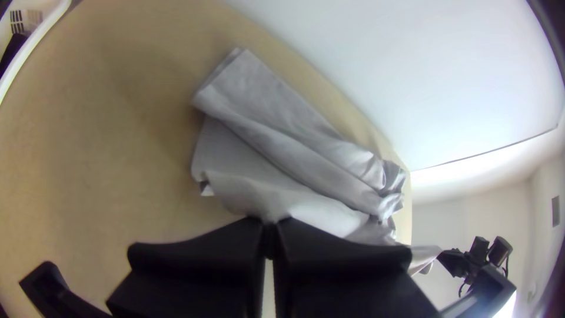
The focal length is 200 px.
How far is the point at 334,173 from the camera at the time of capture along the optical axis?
354 mm

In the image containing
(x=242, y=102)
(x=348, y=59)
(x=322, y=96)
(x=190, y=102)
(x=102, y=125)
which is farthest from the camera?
(x=348, y=59)

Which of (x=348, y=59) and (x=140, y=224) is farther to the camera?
(x=348, y=59)

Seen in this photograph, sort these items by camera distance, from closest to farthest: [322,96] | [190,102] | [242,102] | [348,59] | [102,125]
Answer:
[102,125]
[190,102]
[242,102]
[322,96]
[348,59]

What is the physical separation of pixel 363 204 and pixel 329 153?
147 millimetres

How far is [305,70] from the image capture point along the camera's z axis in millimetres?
405

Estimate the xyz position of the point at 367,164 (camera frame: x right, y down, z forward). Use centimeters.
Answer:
(23.2, 0.4, 43.7)

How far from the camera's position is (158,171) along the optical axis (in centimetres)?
19.5

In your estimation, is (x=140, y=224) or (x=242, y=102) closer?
(x=140, y=224)

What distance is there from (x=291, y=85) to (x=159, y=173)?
10.91 inches

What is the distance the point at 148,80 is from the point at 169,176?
12.2 centimetres

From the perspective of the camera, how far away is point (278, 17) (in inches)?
16.29

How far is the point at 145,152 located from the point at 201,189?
7.7 centimetres

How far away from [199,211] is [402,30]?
0.591 m

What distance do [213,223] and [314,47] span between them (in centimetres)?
50.4

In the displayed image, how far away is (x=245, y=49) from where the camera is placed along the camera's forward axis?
297 mm

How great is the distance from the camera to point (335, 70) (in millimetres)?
545

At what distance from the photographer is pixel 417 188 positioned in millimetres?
1281

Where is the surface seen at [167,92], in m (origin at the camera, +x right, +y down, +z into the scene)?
(-0.123, -0.086, 0.216)

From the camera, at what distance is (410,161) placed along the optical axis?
943 millimetres

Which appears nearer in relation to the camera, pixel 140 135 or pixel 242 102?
pixel 140 135

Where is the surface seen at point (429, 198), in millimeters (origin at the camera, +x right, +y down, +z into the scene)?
(1491, 327, 1426)

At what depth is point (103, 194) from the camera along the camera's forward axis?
152 millimetres
